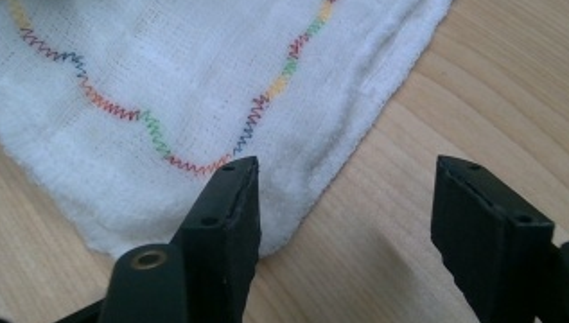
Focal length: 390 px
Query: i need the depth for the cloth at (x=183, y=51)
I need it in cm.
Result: Roughly 13.8cm from the viewpoint.
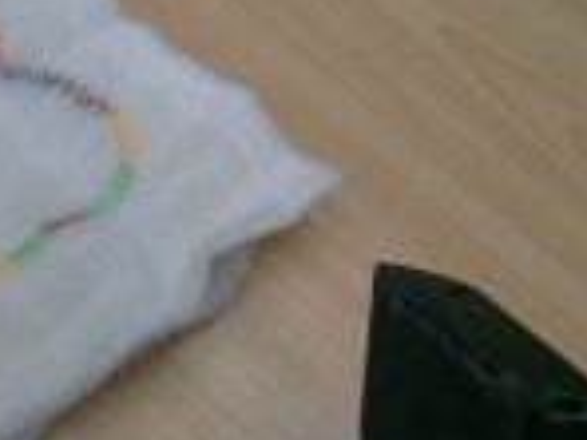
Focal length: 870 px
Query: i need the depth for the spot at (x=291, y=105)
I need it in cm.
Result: Roughly 20.2cm from the viewpoint.
